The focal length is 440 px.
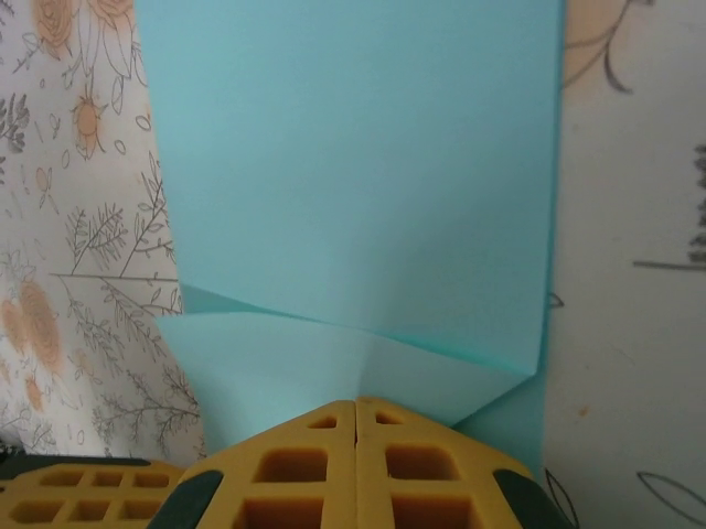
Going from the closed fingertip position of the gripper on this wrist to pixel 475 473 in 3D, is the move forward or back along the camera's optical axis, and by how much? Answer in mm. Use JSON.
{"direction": "back", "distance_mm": 30}

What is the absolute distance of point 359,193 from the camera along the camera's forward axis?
8.4cm

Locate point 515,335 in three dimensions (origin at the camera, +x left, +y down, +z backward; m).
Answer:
(-0.026, 0.012, -0.071)

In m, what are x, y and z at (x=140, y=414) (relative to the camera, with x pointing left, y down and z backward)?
(0.080, 0.057, -0.161)

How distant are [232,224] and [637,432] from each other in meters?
0.09

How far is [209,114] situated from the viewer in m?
0.10

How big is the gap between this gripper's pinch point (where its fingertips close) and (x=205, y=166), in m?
0.07

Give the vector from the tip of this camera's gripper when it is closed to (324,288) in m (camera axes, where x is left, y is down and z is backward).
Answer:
(0.007, -0.029, -0.001)

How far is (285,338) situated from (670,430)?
0.07 m

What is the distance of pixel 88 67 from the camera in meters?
0.13

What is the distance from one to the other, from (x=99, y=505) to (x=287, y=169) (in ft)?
0.33

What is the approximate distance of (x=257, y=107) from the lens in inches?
3.72

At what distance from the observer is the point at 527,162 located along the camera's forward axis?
65 mm

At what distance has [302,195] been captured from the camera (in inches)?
3.64

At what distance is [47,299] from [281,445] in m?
0.17

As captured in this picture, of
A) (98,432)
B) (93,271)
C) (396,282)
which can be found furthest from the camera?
(98,432)

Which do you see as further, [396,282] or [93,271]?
[93,271]

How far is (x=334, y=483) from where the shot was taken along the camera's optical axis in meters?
0.06

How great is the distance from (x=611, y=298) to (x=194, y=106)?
98 millimetres

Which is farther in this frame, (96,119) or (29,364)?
(29,364)

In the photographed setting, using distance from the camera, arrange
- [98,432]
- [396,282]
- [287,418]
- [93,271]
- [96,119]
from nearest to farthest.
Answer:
[396,282]
[287,418]
[96,119]
[93,271]
[98,432]

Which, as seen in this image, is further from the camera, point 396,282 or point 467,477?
point 396,282

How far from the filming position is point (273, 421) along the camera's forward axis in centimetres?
11.4

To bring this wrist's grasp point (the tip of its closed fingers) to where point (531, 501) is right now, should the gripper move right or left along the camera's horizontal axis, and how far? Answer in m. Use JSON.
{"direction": "right", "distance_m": 0.023}

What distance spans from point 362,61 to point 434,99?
0.63 inches

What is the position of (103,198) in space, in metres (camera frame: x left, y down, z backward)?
(0.084, -0.022, -0.144)

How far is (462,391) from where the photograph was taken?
7.9 cm
